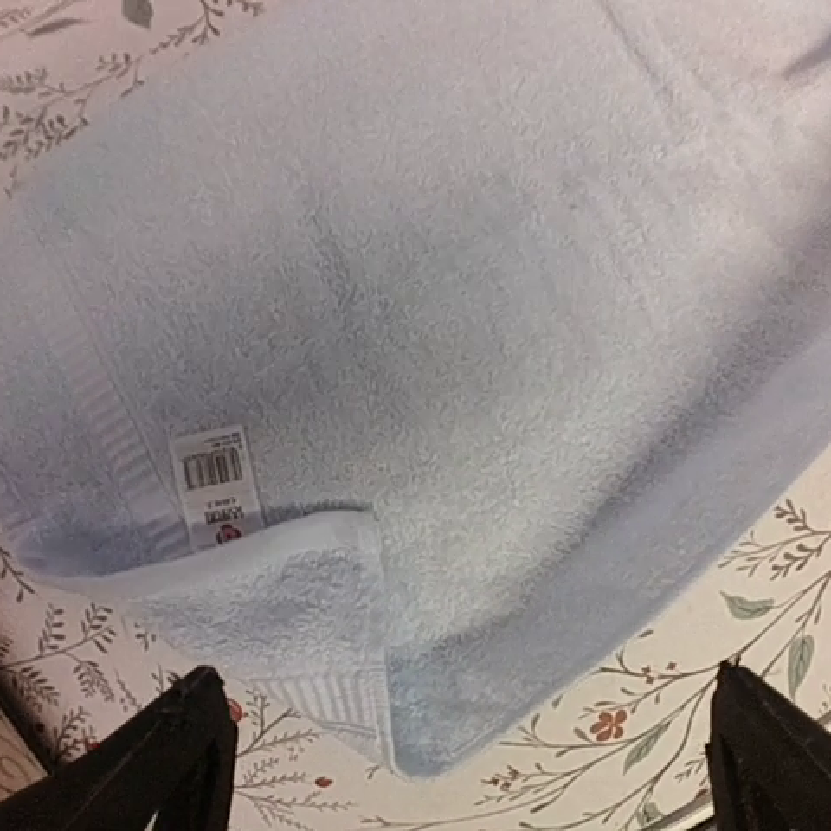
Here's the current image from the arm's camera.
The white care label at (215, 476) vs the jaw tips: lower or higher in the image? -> higher
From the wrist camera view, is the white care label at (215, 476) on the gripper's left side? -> yes
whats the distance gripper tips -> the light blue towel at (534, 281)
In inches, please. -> 6.3 in
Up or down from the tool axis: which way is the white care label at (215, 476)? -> down
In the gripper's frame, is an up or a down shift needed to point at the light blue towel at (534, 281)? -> up
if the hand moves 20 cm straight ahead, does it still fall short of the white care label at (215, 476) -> no
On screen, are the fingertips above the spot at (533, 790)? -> yes
